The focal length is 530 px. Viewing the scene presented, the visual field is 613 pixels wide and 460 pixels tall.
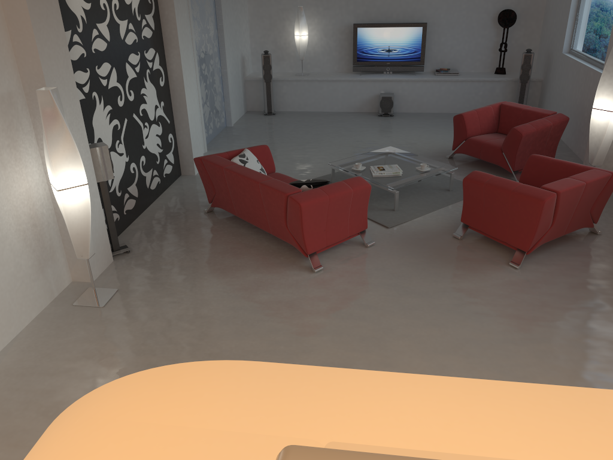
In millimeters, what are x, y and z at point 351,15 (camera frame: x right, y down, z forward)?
(861, -4087, 10109)

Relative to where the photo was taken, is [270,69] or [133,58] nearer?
[133,58]

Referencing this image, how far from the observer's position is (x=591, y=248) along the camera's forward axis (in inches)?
203

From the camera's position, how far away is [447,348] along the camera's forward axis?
152 inches

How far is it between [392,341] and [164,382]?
118 inches

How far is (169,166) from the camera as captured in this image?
6.90 m

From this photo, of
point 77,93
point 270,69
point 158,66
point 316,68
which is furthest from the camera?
point 316,68

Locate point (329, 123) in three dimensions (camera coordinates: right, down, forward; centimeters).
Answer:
(42, -193, 960)

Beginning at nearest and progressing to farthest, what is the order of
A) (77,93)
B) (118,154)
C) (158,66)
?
(77,93)
(118,154)
(158,66)

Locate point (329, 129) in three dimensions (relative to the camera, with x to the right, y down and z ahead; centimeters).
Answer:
(40, -174, 921)

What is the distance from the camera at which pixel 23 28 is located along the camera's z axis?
388 centimetres

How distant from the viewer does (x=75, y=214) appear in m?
4.14

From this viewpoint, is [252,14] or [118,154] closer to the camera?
[118,154]

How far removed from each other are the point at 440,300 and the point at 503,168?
11.6ft

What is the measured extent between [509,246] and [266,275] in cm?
230

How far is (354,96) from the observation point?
33.4 feet

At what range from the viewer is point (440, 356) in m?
3.79

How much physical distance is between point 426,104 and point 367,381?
959cm

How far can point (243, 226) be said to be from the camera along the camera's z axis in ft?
19.1

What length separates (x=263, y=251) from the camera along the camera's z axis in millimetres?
5263

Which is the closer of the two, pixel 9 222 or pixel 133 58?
pixel 9 222

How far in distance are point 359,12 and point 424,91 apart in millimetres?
1955

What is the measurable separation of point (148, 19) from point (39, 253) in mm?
3193
